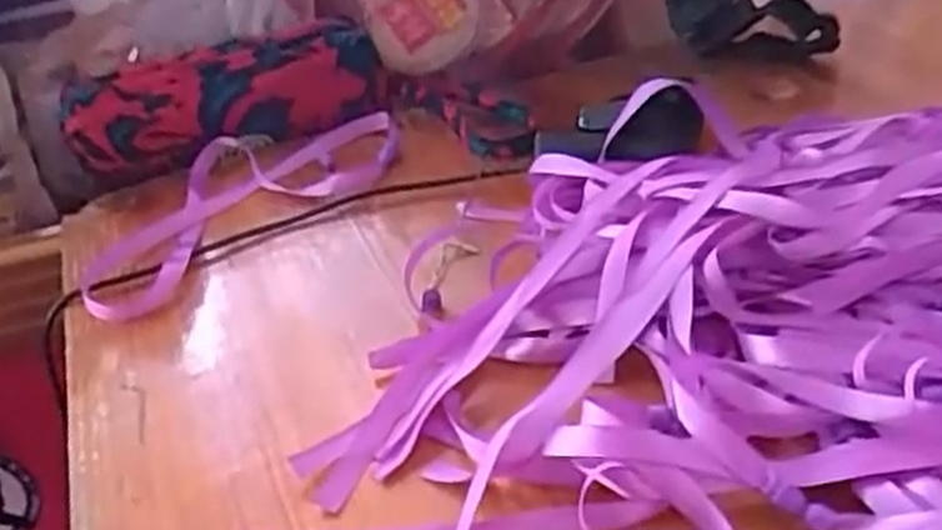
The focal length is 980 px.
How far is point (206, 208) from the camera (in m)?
0.512
